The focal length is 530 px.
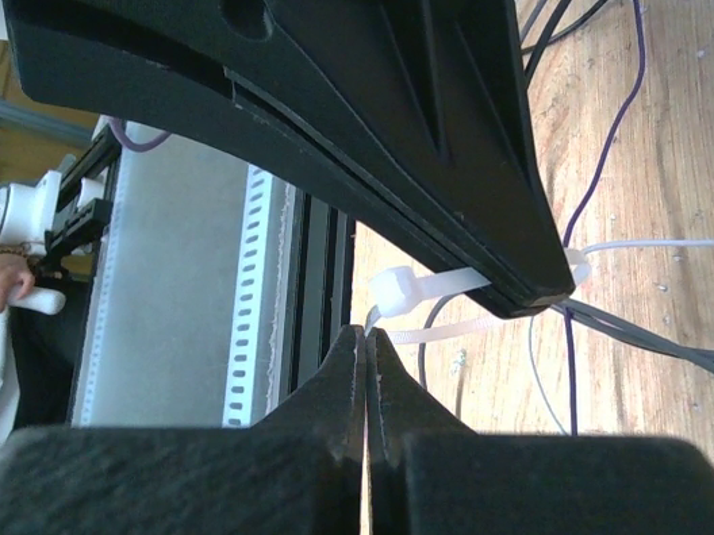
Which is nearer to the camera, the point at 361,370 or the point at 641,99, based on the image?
the point at 361,370

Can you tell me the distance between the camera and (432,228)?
108mm

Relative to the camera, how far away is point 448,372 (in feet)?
0.799

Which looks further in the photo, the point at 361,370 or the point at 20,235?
the point at 20,235

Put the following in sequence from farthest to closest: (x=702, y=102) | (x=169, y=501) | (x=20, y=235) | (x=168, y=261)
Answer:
(x=20, y=235)
(x=168, y=261)
(x=702, y=102)
(x=169, y=501)

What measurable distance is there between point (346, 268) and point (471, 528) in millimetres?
286

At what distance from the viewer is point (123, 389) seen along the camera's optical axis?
0.561 metres

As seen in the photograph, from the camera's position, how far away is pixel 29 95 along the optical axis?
0.118 m

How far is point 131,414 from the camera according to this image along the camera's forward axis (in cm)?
52.6

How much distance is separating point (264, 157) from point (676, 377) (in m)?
0.148

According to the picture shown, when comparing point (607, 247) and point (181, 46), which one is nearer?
point (181, 46)

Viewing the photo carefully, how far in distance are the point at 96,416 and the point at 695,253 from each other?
621 mm

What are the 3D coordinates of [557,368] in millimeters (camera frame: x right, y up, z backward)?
(78, -39, -202)

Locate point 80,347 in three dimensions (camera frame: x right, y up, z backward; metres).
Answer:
(-0.367, -0.107, -0.718)

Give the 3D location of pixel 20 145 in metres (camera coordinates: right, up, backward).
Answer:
(-1.459, 0.532, -2.366)

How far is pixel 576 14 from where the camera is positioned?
0.737 feet

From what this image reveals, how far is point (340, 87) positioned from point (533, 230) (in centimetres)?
5.0

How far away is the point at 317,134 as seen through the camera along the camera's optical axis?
106mm

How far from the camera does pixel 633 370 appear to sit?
0.180m

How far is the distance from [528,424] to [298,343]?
0.169 metres

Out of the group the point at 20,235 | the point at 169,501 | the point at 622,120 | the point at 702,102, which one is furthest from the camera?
the point at 20,235

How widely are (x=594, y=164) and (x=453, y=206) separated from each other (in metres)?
0.130

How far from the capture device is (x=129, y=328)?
58.3 cm
